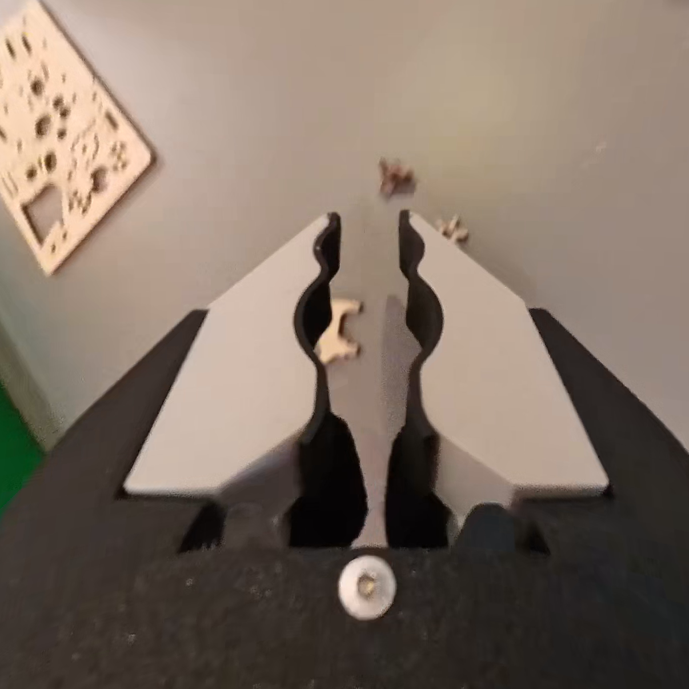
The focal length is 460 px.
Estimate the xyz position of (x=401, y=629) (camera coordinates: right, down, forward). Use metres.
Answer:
(0.006, 0.028, 0.052)

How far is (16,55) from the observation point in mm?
274

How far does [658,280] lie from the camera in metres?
0.15

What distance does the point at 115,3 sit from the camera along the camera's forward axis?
0.25m

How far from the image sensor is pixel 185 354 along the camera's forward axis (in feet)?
0.29

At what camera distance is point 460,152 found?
0.18 m

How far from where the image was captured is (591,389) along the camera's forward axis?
7.8 centimetres

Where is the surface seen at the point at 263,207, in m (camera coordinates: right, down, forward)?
(-0.037, -0.068, 0.213)

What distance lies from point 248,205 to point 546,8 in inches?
6.10

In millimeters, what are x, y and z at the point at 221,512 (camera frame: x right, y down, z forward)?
(-16, 21, 69)

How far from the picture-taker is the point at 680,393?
0.15m

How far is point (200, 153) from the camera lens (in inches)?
8.91

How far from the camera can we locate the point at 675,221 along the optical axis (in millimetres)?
149
